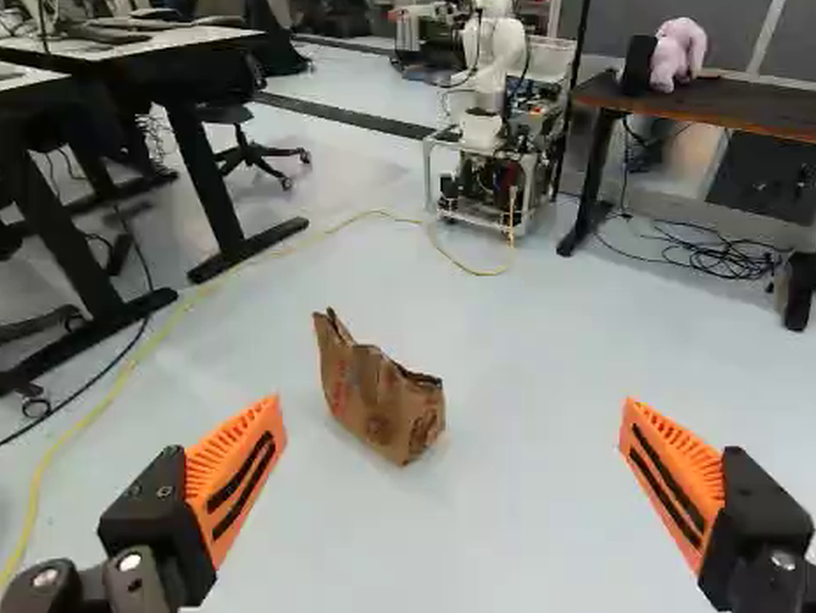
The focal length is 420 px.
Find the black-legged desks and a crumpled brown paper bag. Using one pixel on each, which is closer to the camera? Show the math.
Black-legged desks: pixel (188, 43), depth ≈ 116.5 cm
Crumpled brown paper bag: pixel (381, 401), depth ≈ 101.2 cm
Comparison: 101.2 < 116.5
Closer: crumpled brown paper bag
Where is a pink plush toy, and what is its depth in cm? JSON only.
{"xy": [678, 50], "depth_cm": 145.0}
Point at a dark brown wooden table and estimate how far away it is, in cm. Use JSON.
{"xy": [736, 106], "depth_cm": 137.5}
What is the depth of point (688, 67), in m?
1.555
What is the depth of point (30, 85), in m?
0.921
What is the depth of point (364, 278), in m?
1.694
